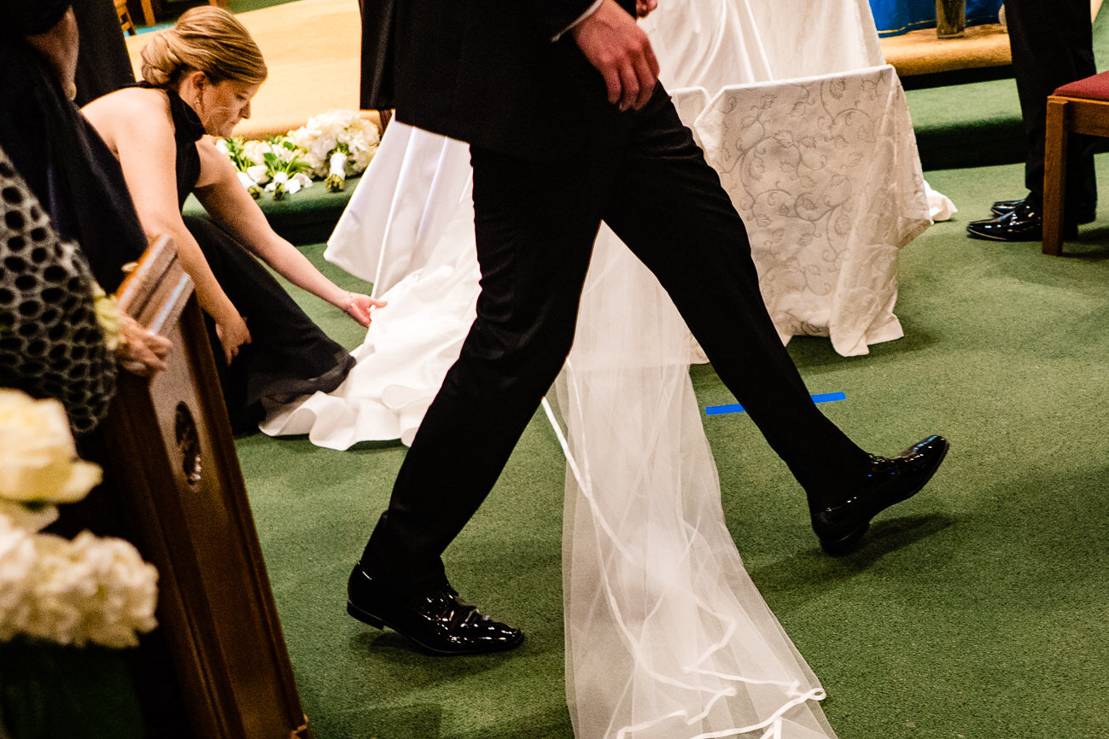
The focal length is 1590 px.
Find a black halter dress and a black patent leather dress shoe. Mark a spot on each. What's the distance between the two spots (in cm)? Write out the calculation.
Black halter dress: at (261, 305), depth ≈ 369.4 cm
Black patent leather dress shoe: at (428, 617), depth ≈ 271.8 cm
Offset in the image plane ≈ 73.4 cm
Depth offset = 369.4 - 271.8 = 97.6 cm
Straight-line distance = √(offset in the image plane² + depth offset²) = √(73.4² + 97.6²) = 122.1 cm
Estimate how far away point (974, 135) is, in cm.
491.9
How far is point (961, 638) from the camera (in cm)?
262.0
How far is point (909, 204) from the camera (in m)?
3.626
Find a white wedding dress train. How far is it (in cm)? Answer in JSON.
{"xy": [663, 578], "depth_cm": 269.0}
